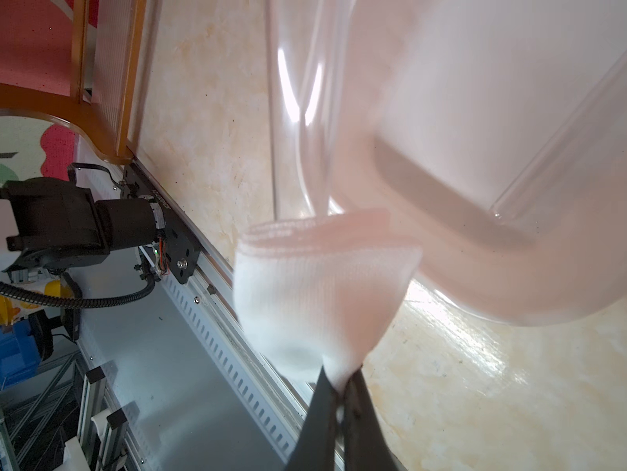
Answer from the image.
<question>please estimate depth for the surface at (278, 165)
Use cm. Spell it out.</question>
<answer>twenty-six centimetres</answer>
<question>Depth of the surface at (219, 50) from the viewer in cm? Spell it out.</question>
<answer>twenty-nine centimetres</answer>
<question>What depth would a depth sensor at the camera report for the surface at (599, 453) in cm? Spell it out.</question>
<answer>fifteen centimetres</answer>
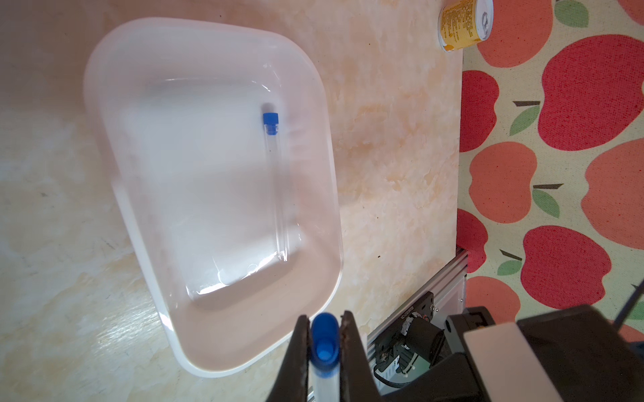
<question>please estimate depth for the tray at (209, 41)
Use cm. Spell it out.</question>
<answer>fifteen centimetres</answer>
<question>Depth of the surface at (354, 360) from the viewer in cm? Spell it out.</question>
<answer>seven centimetres</answer>
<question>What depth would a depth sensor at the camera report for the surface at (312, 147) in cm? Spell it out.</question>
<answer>twenty-three centimetres</answer>
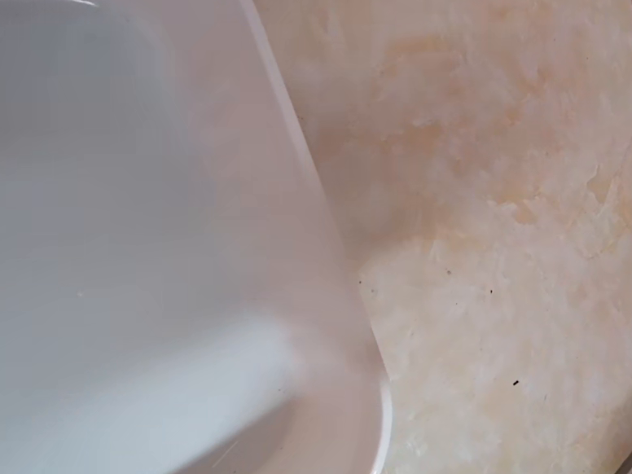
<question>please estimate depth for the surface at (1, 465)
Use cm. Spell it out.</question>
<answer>twenty-four centimetres</answer>
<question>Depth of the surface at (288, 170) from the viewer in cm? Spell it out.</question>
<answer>twenty-five centimetres</answer>
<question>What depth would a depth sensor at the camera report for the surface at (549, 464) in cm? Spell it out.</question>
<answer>thirty-eight centimetres</answer>
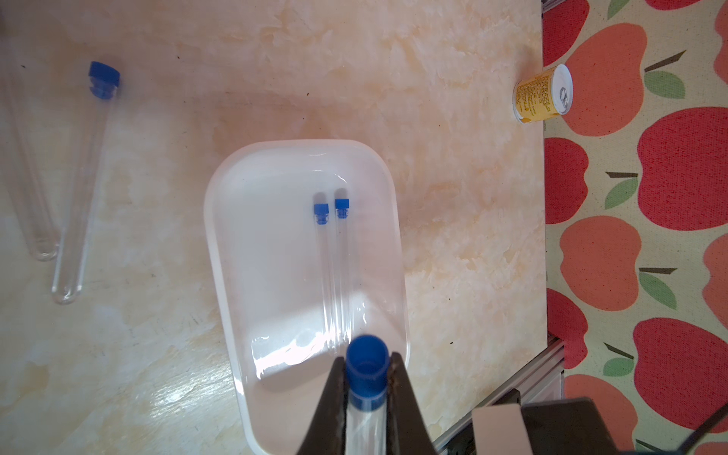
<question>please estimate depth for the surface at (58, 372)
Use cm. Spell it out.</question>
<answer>eighteen centimetres</answer>
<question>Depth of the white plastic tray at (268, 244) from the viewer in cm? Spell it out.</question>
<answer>twenty-five centimetres</answer>
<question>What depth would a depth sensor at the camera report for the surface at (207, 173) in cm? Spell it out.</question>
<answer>twenty-three centimetres</answer>
